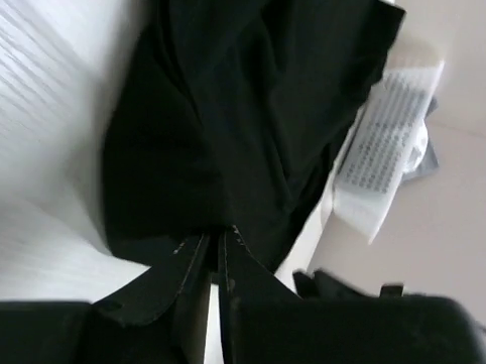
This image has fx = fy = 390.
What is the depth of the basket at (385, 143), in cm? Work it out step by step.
True size ~ 37.7 cm
Opposite edges: (351, 225), (430, 46)
Apparent size = sqrt((430 - 351)**2 + (225 - 46)**2) = 196 px
Depth = focal length * true size / apparent size = 390 * 37.7 / 196 = 75.0 cm
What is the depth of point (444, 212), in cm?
87.6
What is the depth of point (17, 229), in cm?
12.3
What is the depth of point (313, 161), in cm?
41.3
